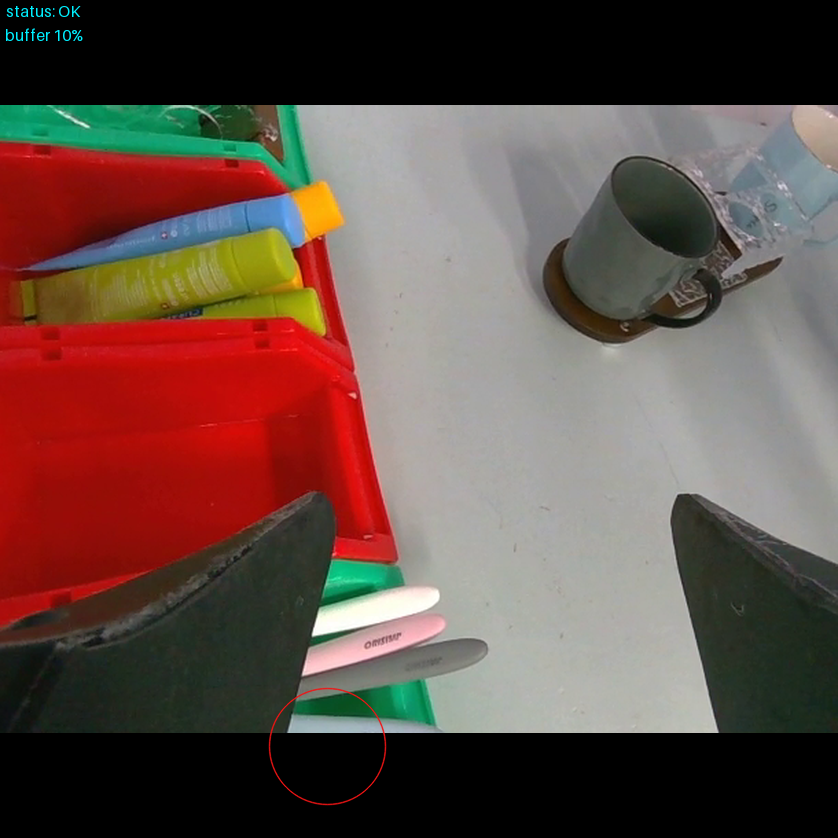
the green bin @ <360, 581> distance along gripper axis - 5 centimetres
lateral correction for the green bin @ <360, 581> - left
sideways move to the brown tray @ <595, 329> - 7 centimetres to the right
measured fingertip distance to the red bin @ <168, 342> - 22 centimetres
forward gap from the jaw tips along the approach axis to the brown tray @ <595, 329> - 28 centimetres
